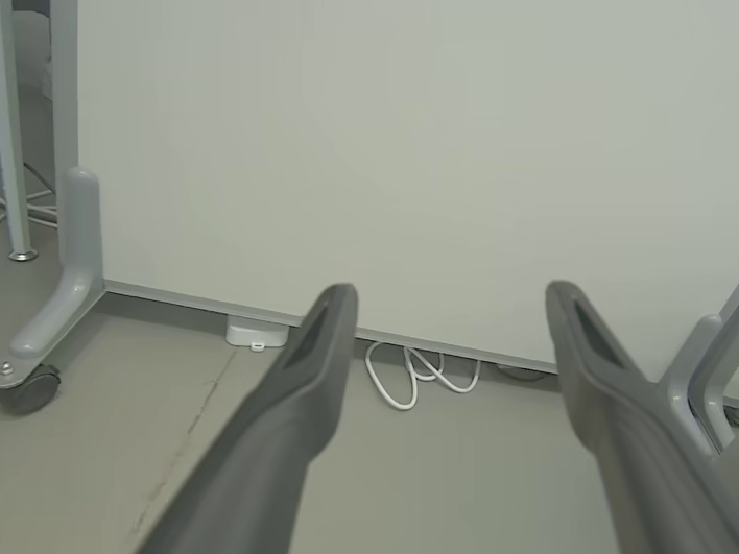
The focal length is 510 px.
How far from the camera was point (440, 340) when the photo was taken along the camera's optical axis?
82.6cm

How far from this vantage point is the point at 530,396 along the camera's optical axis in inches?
34.41

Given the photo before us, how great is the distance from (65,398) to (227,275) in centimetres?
24.6

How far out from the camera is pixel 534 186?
66.9cm

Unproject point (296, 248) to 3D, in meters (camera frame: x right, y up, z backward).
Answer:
(-0.098, 0.041, -0.753)

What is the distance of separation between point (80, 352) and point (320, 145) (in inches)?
17.71

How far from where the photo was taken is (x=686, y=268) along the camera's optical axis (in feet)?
2.355

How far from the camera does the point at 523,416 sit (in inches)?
32.80

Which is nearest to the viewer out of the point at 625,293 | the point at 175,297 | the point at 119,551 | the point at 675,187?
the point at 119,551

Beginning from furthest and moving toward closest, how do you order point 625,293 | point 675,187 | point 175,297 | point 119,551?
point 175,297, point 625,293, point 675,187, point 119,551

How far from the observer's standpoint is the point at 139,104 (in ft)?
2.180

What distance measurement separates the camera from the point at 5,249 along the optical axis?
3.112ft

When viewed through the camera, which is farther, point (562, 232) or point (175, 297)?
point (175, 297)

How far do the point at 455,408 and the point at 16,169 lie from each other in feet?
2.542

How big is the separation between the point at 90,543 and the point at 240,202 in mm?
416

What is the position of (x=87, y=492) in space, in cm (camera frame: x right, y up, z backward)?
(-30.5, -23.7, -62.4)

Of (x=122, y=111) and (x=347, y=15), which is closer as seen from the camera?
(x=347, y=15)

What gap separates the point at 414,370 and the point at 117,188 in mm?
510

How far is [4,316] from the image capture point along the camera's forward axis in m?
0.823

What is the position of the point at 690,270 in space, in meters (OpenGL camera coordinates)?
(0.498, 0.009, -0.719)

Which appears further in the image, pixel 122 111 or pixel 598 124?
pixel 122 111

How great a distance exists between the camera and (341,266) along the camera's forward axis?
2.502 ft

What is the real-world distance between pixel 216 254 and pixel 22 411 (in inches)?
11.43
